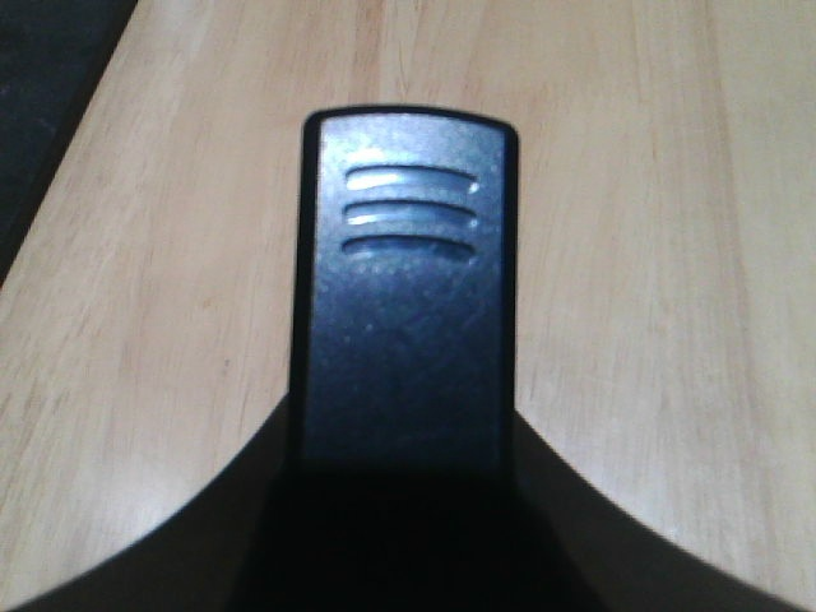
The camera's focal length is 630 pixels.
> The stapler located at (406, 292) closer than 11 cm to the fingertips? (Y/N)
Y
